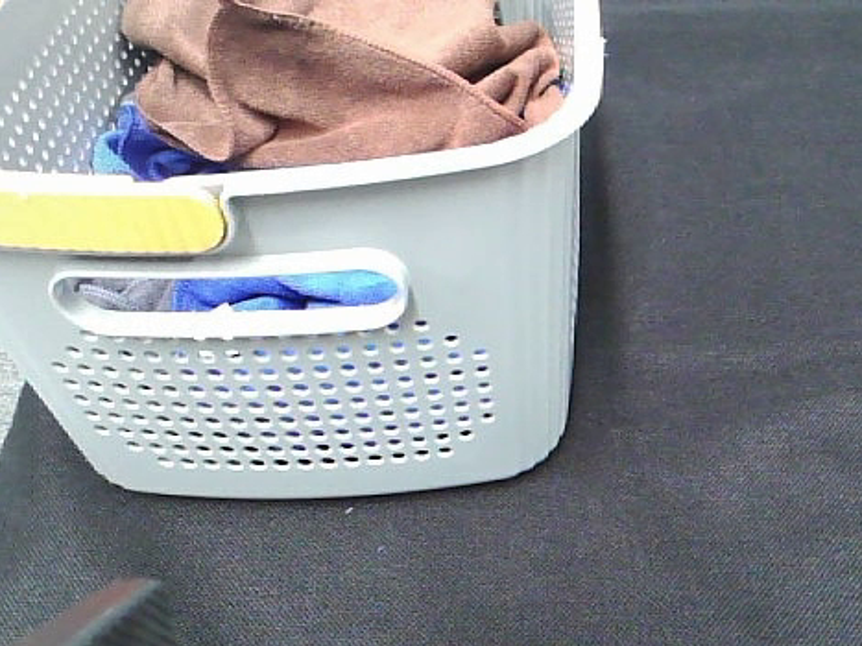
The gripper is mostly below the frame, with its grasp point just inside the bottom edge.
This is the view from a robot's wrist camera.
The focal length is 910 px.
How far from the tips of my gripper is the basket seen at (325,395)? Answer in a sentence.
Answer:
Measured from the fingertips, the basket seen at (325,395) is 10.2 inches away.
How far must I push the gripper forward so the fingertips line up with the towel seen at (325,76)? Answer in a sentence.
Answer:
The axial distance from the jaws to the towel seen at (325,76) is 15.4 inches.
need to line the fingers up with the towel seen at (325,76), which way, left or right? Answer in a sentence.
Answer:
The towel seen at (325,76) is positioned to the gripper's left.
